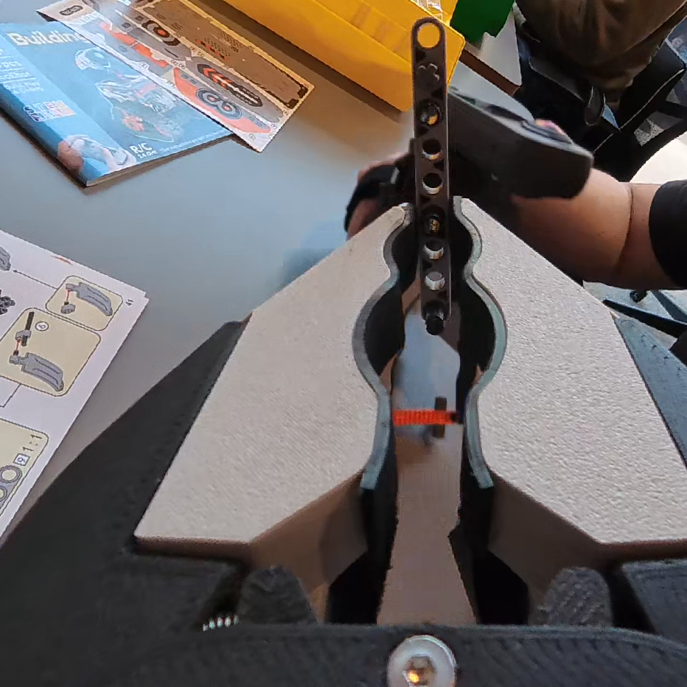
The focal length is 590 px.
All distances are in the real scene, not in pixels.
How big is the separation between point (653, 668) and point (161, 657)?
42 millimetres

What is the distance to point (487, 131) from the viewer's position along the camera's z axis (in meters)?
0.256

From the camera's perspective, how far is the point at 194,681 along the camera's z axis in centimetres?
5.7

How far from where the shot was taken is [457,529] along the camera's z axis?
0.339 m

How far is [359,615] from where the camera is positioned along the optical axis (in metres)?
0.291

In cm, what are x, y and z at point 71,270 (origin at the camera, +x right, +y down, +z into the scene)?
(-12.9, -4.0, 31.7)

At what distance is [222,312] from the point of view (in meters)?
0.347

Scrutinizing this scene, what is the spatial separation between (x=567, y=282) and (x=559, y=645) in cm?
6.1

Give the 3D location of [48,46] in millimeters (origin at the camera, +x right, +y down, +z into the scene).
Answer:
(-182, -193, 389)

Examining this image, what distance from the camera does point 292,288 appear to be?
0.106m

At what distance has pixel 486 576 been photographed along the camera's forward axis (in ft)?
1.092

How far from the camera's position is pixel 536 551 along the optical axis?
0.229 feet

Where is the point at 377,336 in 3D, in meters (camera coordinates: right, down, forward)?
(0.007, -0.002, 0.099)

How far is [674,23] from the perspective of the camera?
98.6 centimetres
